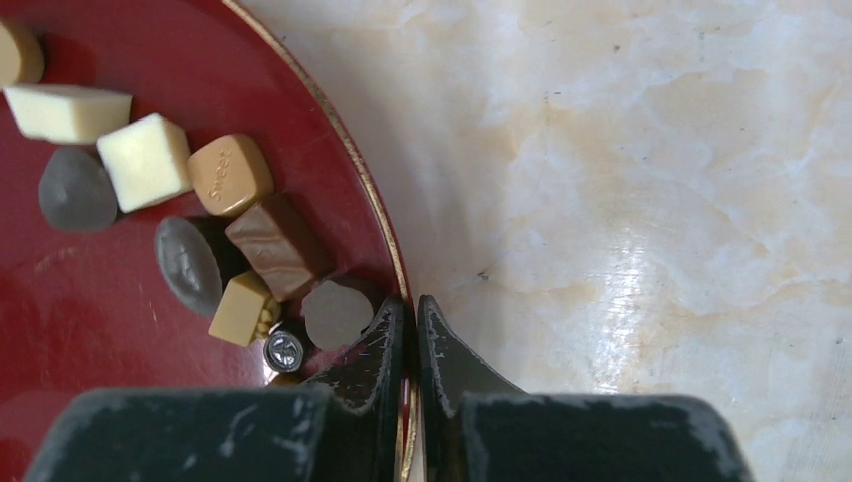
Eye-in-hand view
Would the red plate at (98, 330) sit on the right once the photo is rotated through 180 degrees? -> Yes
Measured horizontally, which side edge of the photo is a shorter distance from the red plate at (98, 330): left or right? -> Left
